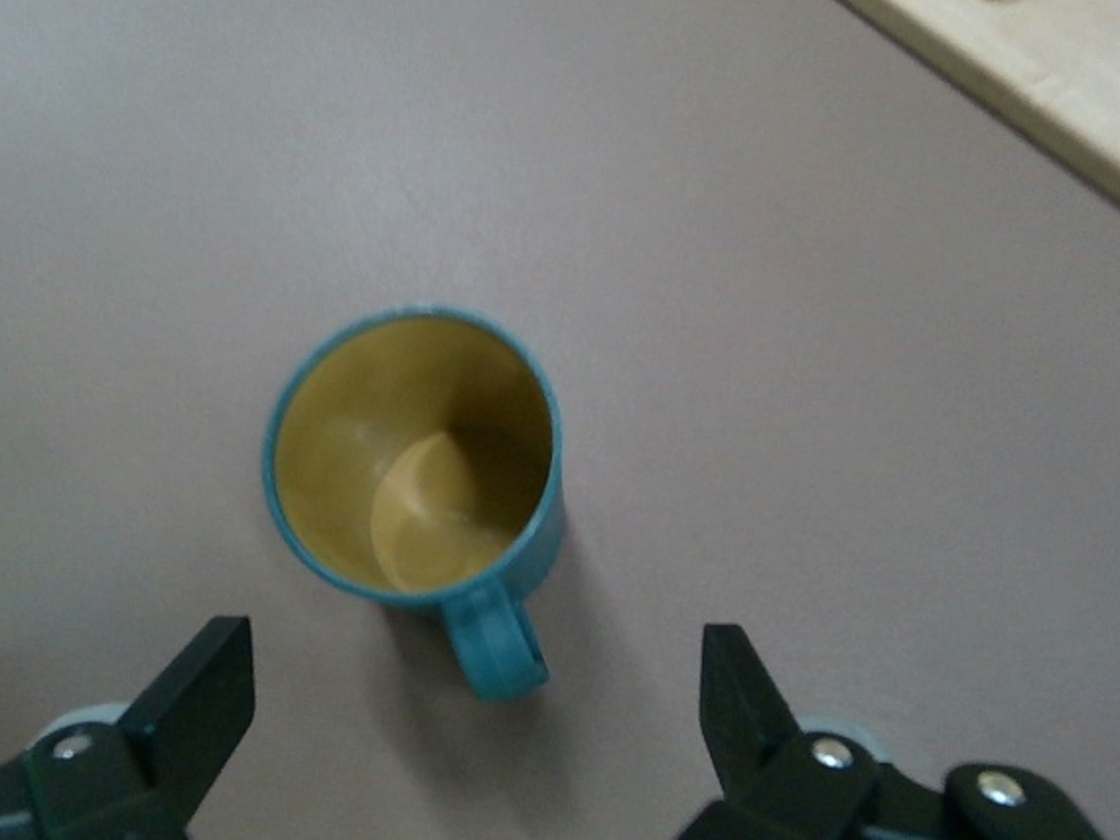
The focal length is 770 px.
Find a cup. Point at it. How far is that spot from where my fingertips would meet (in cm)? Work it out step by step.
Where the fingertips would meet: pixel (478, 664), depth ≈ 16.4 cm
Cup: pixel (413, 436), depth ≈ 29.4 cm
Ahead = object depth - fingertip depth = 29.4 - 16.4 = 13.0 cm
Right of the fingertips ≈ -3.3 cm
Down from the fingertips ≈ -3.9 cm
Total distance = sqrt(ahead^2 + right^2 + down^2) = sqrt(13.0^2 + (-3.3)^2 + (-3.9)^2) = 14.0 cm
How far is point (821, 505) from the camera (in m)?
0.283
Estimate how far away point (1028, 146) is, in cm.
33.8
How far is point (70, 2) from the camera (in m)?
0.425
